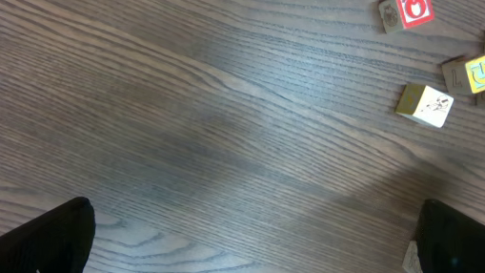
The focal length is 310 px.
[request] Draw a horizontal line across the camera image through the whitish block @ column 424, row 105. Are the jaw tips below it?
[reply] Yes
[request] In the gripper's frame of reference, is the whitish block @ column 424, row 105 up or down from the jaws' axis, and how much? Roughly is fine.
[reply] 0.05 m down
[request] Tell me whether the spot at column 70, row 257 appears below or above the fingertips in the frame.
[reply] Below
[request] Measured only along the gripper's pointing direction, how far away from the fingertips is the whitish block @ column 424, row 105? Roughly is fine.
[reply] Approximately 0.17 m
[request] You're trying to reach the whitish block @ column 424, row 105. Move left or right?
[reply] Right
